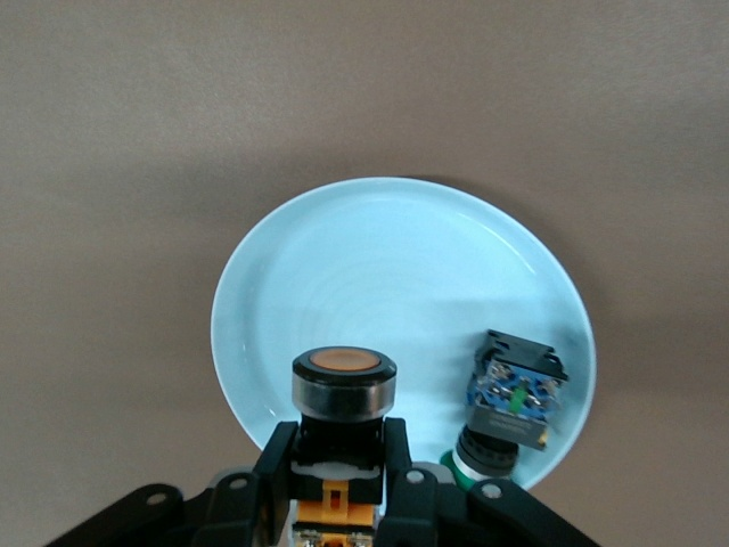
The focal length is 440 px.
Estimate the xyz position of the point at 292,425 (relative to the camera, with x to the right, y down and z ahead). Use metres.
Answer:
(-0.027, 0.053, 0.157)

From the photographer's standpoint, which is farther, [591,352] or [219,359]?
[219,359]

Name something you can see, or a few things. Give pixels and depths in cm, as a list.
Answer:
- light blue plate [387, 275]: 21.3 cm
- orange switch [343, 382]: 13.8 cm

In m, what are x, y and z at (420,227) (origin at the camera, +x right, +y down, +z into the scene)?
(0.024, -0.023, 0.200)

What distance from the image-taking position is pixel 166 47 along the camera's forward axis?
201mm

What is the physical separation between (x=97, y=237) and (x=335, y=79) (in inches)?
6.30

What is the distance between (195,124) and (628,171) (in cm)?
19.4

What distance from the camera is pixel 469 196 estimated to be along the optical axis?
0.586 feet

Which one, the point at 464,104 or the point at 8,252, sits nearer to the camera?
the point at 464,104

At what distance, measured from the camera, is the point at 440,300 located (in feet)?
0.694

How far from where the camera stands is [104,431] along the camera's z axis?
29.6cm

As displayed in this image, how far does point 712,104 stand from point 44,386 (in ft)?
1.294

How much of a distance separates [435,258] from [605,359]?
0.094 meters

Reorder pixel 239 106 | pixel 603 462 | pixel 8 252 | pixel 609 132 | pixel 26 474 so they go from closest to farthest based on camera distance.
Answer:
pixel 609 132 < pixel 239 106 < pixel 603 462 < pixel 8 252 < pixel 26 474

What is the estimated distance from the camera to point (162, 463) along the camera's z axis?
29.4 centimetres

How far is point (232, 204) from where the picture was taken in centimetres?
22.1

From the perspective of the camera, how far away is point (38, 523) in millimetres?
347

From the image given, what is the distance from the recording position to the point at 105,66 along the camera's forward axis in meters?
0.210
